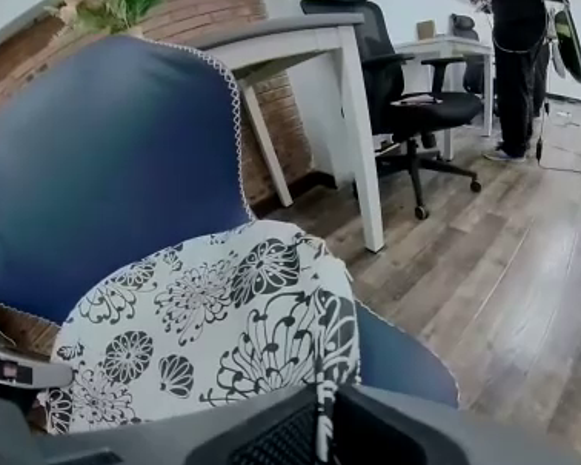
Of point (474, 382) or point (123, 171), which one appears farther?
point (474, 382)

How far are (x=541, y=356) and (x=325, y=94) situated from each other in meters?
1.443

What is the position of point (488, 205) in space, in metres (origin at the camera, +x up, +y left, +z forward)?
(0.179, -0.989, 0.944)

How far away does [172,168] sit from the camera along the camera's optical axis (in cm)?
32.9

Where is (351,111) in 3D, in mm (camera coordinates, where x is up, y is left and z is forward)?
(375, -174, 676)

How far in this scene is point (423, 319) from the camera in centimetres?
64.4

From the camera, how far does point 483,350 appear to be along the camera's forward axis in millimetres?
491

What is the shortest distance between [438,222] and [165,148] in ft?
3.511

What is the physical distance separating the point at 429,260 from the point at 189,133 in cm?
88.7

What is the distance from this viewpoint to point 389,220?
1.054m

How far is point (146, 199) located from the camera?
32.6 centimetres

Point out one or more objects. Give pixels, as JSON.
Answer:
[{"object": "office chair", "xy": [398, 82]}, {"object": "cushion", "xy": [197, 322]}, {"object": "person", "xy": [514, 23]}]

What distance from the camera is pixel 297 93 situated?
1.299 metres

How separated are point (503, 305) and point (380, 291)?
0.454 m

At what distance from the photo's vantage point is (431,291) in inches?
27.90

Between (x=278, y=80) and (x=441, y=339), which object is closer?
(x=441, y=339)

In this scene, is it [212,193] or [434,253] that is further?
[434,253]

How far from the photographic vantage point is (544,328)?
1.428ft
